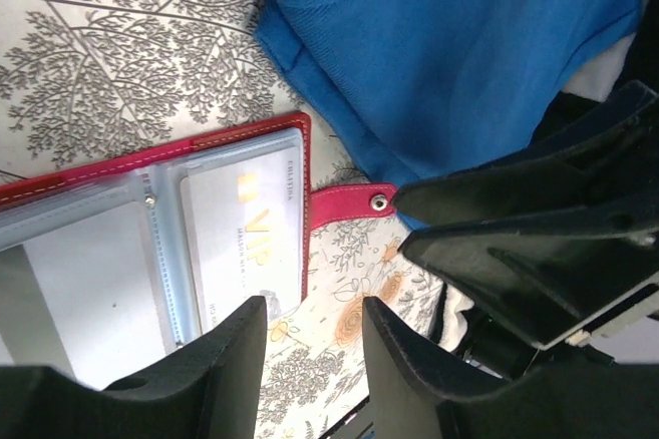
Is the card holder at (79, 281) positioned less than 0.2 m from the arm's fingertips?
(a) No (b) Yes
(b) Yes
